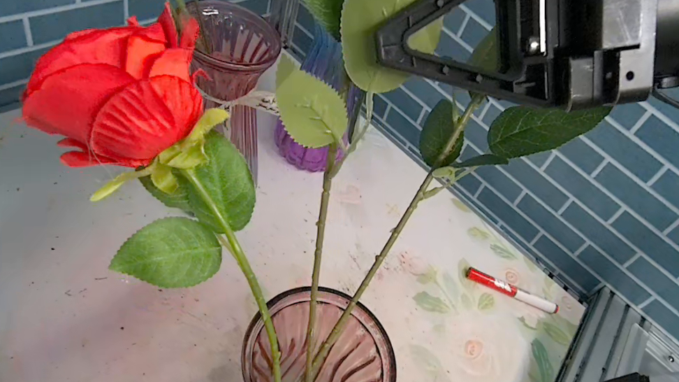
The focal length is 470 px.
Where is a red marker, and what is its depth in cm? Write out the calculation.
Position in the image: (476, 276)
Edge pixels: (467, 272), (557, 310)
Span in the image = sqrt((557 - 467)^2 + (310 - 272)^2) = 98 px
Actual span ≈ 15.1 cm
Distance from the camera = focal length * actual span / span in the image = 470 * 15.1 / 98 = 72.4 cm
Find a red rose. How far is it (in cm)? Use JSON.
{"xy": [113, 96], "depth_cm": 16.4}
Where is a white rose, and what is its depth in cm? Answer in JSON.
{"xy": [481, 349], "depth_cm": 61.7}
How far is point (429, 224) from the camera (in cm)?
71.7
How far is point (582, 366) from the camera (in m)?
0.665
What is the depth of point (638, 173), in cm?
67.1
